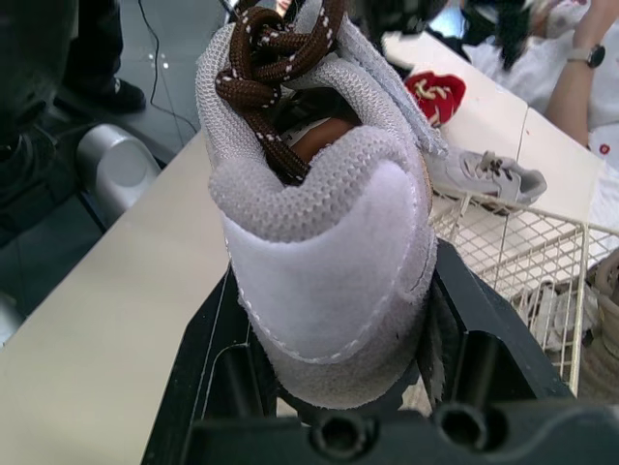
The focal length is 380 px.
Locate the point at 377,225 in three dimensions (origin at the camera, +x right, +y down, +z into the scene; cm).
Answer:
(1.0, -0.1, 5.8)

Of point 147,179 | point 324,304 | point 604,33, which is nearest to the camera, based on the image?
point 324,304

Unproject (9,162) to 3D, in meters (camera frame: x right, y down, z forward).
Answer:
(-0.292, -0.067, 0.356)

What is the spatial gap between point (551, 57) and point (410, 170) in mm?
924

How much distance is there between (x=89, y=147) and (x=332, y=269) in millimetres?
486

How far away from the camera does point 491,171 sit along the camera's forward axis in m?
0.466

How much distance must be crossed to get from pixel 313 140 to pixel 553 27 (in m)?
0.944

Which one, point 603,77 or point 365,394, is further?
point 603,77

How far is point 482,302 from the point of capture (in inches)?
2.61

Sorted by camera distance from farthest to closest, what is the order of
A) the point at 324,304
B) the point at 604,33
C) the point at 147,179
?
the point at 604,33 → the point at 147,179 → the point at 324,304

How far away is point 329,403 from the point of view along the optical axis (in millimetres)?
75

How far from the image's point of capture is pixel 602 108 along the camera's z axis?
0.750m

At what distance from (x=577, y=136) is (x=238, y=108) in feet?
2.946

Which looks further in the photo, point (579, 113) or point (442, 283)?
point (579, 113)

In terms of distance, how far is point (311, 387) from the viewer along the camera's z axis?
71 millimetres

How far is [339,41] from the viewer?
0.242 feet

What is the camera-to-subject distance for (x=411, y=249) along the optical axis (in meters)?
0.063

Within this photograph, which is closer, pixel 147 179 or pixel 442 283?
pixel 442 283

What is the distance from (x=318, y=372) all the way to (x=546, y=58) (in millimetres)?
947

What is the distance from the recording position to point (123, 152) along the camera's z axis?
469mm

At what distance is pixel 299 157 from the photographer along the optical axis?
71 millimetres

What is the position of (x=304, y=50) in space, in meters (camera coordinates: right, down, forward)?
(-0.002, -0.034, 0.071)
